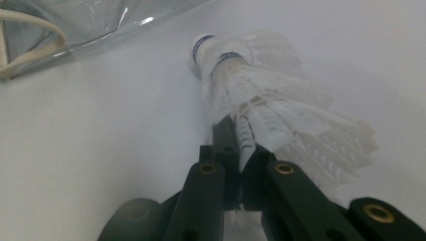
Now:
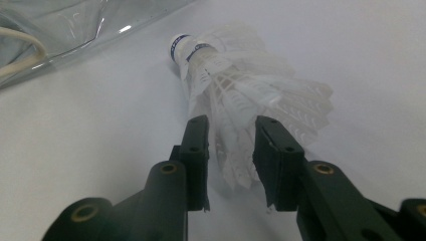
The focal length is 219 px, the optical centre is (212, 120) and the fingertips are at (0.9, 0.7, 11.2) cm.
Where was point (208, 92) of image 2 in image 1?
[232, 107]
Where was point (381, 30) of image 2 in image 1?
out of view
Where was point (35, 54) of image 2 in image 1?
[55, 42]
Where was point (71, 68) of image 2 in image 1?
[91, 59]
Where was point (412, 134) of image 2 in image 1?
out of view
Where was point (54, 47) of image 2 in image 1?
[74, 36]
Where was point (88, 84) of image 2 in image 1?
[107, 78]
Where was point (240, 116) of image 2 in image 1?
[267, 135]
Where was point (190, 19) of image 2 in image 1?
[215, 15]
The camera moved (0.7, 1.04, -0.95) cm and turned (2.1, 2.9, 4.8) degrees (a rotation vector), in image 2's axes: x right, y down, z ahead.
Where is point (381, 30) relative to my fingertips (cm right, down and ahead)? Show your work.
Same point in image 1: out of view, so can't triangulate
Estimated depth ~ 18.2 cm
Right of the camera ~ 14.2 cm
Down from the camera ~ -7.5 cm
From the fingertips = (right, down, depth) - fingertips = (14.2, -7.5, 18.2) - (0.9, 0.7, 11.2) = (13.3, -8.2, 7.0) cm
If I closed now, would that point be between the fingertips? no
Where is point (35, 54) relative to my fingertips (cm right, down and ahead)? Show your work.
Same point in image 1: (55, 42)
Lens distortion: small
Corrected for the turn = (55, 42) rotated by (-2.1, -2.9, -4.8) degrees = (34, 62)
Parallax in y = 62 - 54 = 8 px, too small to triangulate
Estimated depth ~ 19.8 cm
Right of the camera ~ -16.2 cm
Down from the camera ~ -6.0 cm
From the fingertips = (right, down, depth) - fingertips = (-16.2, -6.0, 19.8) - (0.9, 0.7, 11.2) = (-17.1, -6.7, 8.6) cm
If I closed now, would that point be between the fingertips? no
